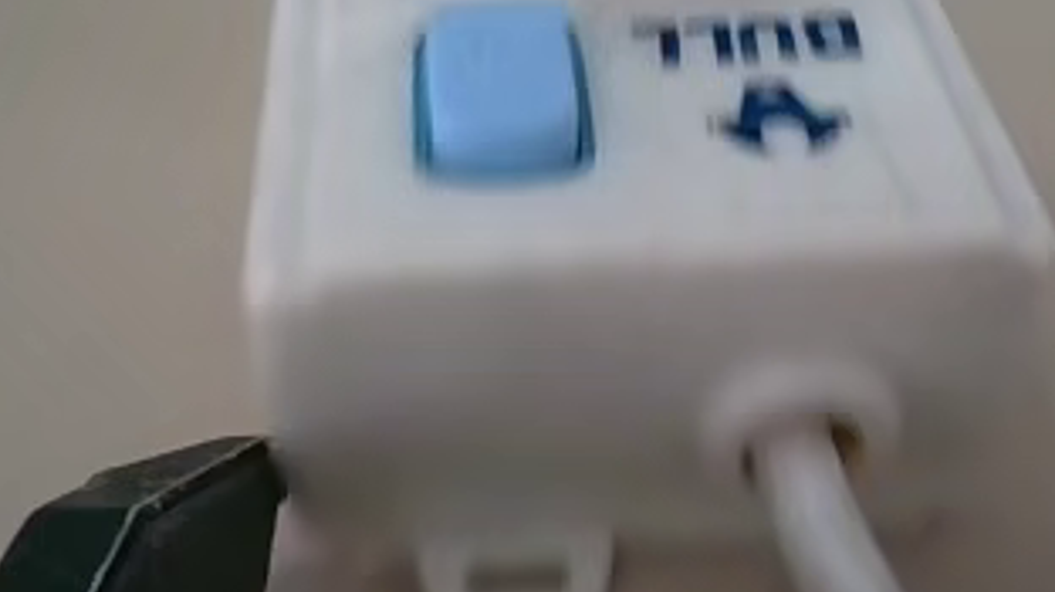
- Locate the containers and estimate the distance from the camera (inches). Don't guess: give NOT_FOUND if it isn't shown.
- NOT_FOUND
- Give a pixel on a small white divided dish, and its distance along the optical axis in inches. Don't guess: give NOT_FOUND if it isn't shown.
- NOT_FOUND
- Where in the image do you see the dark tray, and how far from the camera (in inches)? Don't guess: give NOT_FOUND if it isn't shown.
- NOT_FOUND
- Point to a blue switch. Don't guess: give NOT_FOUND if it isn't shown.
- column 502, row 93
